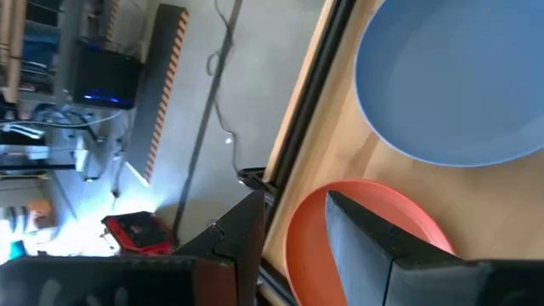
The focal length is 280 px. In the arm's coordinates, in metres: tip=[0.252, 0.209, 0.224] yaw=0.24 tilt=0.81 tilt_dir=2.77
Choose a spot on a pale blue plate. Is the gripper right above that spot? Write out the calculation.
Pale blue plate: pixel (450, 63)
Going straight down, the gripper lands at: (431, 186)
Error right in the image: about 0.025 m
Error up in the image: about 0.123 m
Image right, in the arm's axes = (cos(yaw), sin(yaw)) = (cos(0.24), sin(0.24)) = (0.971, 0.238)
Image up, in the arm's axes = (-sin(yaw), cos(yaw)) = (-0.238, 0.971)
Move = error right * image right + error up * image up = 0.025 * (0.971, 0.238) + 0.123 * (-0.238, 0.971) = (-0.005, 0.125) m
Goal = tip + move = (0.252, 0.209) + (-0.005, 0.125) = (0.247, 0.334) m
Length of the move = sqrt((-0.005)^2 + 0.125^2) = 0.125 m
Lined up (within 0.02 m)? 0.125 >= 0.02, so no
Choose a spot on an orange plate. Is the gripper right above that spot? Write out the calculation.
Orange plate: pixel (314, 280)
Going straight down, the gripper lands at: (431, 186)
Error right in the image: about -0.137 m
Error up in the image: about -0.122 m
Image right, in the arm's axes = (cos(yaw), sin(yaw)) = (cos(0.24), sin(0.24)) = (0.971, 0.238)
Image up, in the arm's axes = (-sin(yaw), cos(yaw)) = (-0.238, 0.971)
Move = error right * image right + error up * image up = -0.137 * (0.971, 0.238) + (-0.122) * (-0.238, 0.971) = (-0.104, -0.151) m
Goal = tip + move = (0.252, 0.209) + (-0.104, -0.151) = (0.148, 0.058) m
Length of the move = sqrt((-0.104)^2 + (-0.151)^2) = 0.183 m
Lined up (within 0.02 m)? 0.183 >= 0.02, so no
